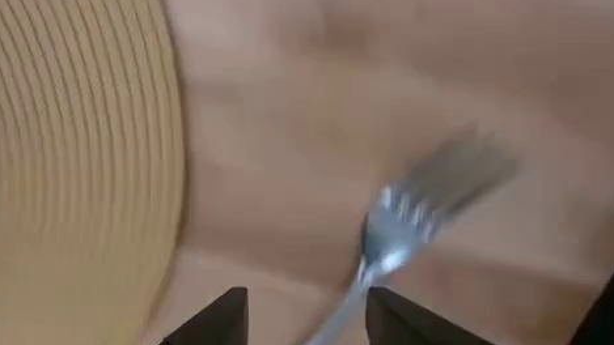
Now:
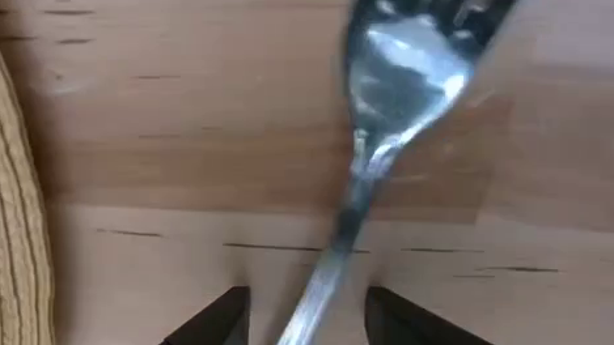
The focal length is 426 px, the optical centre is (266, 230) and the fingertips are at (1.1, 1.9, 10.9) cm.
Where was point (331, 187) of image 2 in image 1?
[345, 278]
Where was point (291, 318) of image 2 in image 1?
[303, 344]
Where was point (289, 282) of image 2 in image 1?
[308, 323]
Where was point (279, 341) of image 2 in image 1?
out of view
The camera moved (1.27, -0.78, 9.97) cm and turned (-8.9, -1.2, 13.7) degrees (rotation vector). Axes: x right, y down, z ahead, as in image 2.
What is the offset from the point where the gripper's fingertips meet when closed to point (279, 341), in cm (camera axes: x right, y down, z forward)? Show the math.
In image 1: out of view, so can't triangulate
Depth ≈ 11.3 cm
Right of the camera = (x - centre x) × depth / focal length = (279 - 266) × 11.3 / 426 = 0.3 cm
Down from the camera = (y - centre y) × depth / focal length = (341 - 230) × 11.3 / 426 = 2.9 cm
From the fingertips = (right, down, depth) - fingertips = (0.3, 2.9, 11.3) - (1.1, 1.9, 10.9) = (-0.8, 1.0, 0.4) cm
Would the fingertips close on that exact spot? maybe
